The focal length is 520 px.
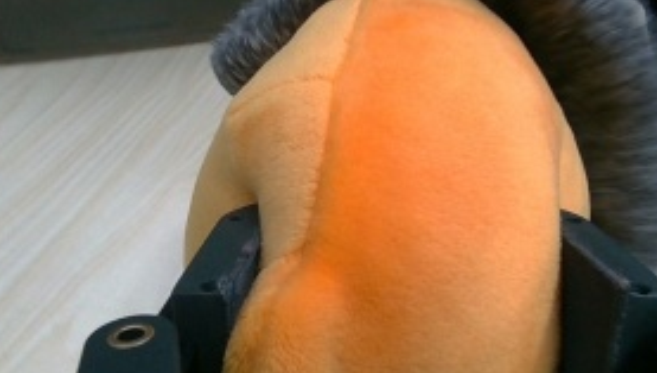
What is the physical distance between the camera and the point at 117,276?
0.732 feet

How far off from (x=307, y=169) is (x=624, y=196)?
99 mm

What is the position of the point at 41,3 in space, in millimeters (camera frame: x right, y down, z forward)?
(-165, -105, 307)

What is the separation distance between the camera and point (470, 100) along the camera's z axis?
0.275 feet

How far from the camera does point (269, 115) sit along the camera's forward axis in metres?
0.091

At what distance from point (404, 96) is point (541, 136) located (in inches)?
0.97

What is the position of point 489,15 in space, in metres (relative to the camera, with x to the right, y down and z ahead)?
(0.035, -0.037, 0.110)

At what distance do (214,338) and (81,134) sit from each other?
245 mm

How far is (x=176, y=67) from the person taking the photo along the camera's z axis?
0.331 metres

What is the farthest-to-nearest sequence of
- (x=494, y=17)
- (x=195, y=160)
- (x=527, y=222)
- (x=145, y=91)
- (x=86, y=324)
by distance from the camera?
(x=145, y=91) → (x=195, y=160) → (x=86, y=324) → (x=494, y=17) → (x=527, y=222)

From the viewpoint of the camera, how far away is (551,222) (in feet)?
0.270

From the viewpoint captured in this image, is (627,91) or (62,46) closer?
(627,91)

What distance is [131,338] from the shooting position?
0.070m

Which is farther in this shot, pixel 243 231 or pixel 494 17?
pixel 494 17

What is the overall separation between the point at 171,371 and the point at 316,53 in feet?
0.191

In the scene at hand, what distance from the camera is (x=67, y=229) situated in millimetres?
240

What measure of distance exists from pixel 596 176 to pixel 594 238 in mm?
60

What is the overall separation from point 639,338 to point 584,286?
11 mm

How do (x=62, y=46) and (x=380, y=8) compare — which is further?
(x=62, y=46)

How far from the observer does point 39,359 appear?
196 mm

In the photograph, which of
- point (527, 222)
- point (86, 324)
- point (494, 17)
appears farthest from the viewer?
point (86, 324)

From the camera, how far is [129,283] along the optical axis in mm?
221

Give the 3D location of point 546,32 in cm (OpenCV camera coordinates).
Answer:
(5.4, -3.8, 12.5)
